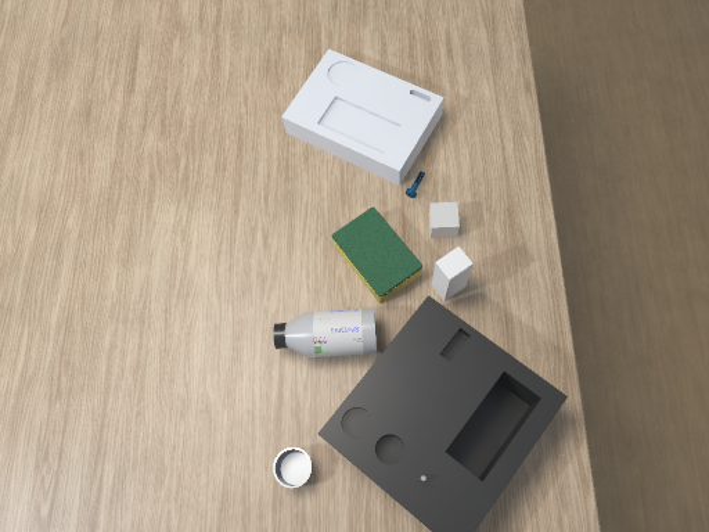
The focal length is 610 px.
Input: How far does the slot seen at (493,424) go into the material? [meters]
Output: 0.059 m.
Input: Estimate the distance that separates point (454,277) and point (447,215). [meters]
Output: 0.105 m.
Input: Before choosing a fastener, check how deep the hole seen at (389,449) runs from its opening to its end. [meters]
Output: 0.015 m.
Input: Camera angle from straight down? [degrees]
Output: 21 deg.
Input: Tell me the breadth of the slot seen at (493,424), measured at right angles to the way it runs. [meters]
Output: 0.046 m.
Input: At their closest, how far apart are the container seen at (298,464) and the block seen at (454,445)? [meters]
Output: 0.024 m.
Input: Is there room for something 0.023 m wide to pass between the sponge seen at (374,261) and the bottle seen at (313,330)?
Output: No.
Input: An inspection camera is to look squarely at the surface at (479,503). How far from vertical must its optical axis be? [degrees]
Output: 0 deg.
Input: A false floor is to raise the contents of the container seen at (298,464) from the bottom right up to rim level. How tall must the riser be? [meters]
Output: 0.025 m.
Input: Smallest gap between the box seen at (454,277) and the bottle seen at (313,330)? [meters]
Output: 0.079 m.
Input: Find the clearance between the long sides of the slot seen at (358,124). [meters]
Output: 0.049 m.
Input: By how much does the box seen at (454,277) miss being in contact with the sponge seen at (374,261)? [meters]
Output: 0.018 m.
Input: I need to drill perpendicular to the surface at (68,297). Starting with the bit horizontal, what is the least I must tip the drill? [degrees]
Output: 90 deg.
